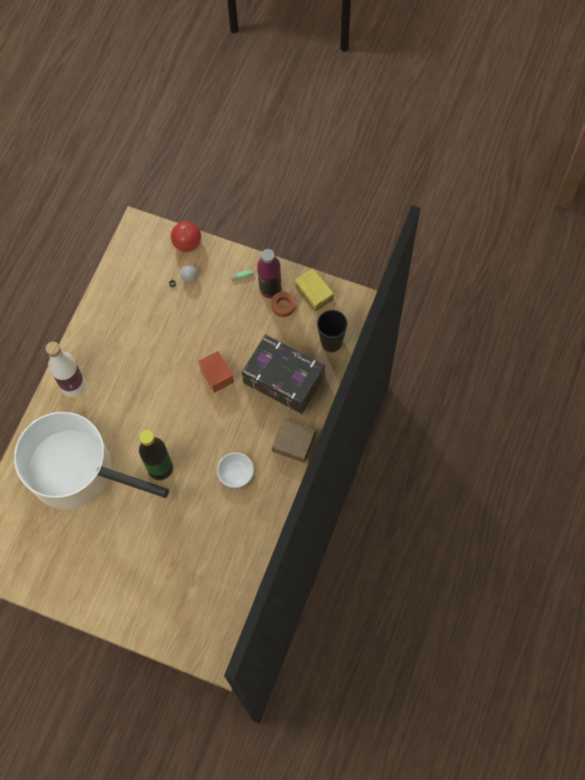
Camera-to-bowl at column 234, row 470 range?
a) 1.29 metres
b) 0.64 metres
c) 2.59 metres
c
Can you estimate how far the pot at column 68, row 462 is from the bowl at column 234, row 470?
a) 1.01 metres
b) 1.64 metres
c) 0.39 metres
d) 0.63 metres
c
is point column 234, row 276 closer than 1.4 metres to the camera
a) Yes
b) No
b
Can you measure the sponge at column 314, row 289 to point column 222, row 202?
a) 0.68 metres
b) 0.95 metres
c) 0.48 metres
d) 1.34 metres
b
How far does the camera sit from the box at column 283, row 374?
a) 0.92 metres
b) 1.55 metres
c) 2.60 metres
c
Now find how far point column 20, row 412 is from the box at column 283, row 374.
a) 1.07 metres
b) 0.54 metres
a
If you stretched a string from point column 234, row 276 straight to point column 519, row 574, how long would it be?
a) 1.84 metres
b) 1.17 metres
b
